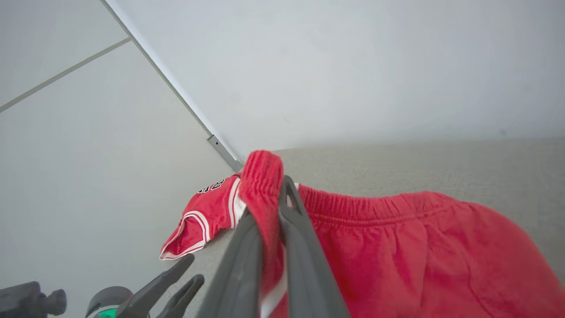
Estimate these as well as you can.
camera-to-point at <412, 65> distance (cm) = 41
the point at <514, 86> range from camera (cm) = 34
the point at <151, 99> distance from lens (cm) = 92
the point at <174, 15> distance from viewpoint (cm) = 70
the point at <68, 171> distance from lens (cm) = 72
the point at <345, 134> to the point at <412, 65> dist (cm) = 25
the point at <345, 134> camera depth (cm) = 62
